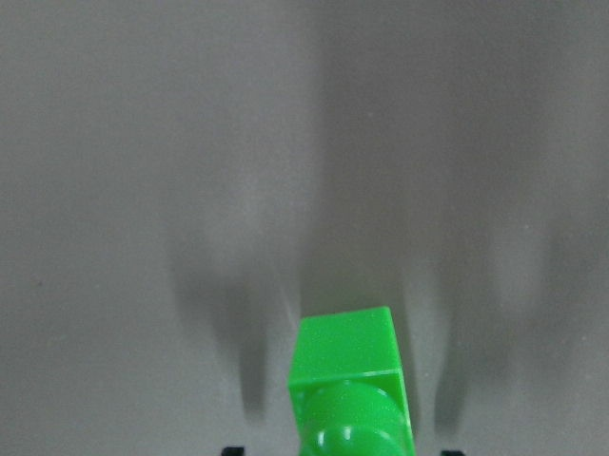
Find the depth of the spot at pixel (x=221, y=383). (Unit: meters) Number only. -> 0.169
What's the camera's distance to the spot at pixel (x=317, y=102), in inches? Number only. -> 5.5
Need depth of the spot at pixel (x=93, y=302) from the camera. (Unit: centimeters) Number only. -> 16.4
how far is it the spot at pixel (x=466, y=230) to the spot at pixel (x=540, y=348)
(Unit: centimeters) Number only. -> 5.1
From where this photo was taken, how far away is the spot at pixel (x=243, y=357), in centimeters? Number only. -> 16.5
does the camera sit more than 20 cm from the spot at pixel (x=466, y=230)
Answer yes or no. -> No.
